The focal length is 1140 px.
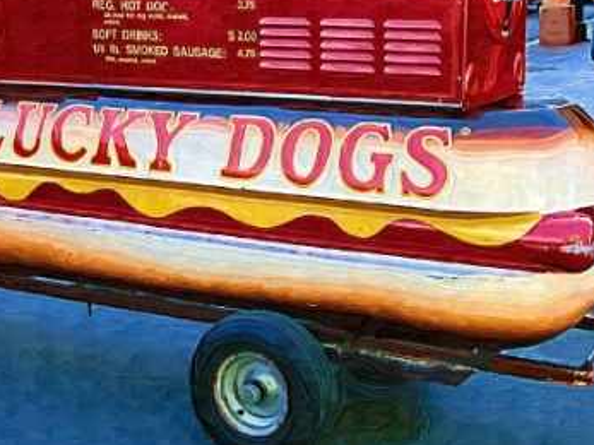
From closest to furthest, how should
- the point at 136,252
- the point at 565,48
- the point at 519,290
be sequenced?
the point at 519,290 → the point at 136,252 → the point at 565,48

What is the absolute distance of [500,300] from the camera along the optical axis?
11.9ft

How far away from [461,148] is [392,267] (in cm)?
45

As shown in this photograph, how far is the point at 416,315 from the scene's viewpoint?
3.80 metres

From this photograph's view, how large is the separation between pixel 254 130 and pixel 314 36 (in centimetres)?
39

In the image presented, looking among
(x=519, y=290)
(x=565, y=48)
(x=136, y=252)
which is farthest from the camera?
(x=565, y=48)

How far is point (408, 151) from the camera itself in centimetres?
372

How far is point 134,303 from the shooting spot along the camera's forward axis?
14.3 feet

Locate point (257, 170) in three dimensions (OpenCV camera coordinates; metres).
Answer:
(-0.14, -0.18, 3.93)

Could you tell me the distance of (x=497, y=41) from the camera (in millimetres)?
3855

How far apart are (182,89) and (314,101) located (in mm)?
532

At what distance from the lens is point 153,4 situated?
4.14 m

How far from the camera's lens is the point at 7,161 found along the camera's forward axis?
4.47 m

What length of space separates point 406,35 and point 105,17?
4.04 feet

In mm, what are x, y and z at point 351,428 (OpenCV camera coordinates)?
(198, 754, 4259)

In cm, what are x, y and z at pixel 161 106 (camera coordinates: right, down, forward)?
(-50, -43, 420)

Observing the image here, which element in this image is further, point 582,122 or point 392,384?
point 392,384

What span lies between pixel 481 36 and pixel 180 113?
1.12 metres

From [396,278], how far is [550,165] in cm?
60

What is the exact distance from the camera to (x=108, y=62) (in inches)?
169

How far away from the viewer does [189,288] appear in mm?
4211

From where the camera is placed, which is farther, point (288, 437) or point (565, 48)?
point (565, 48)
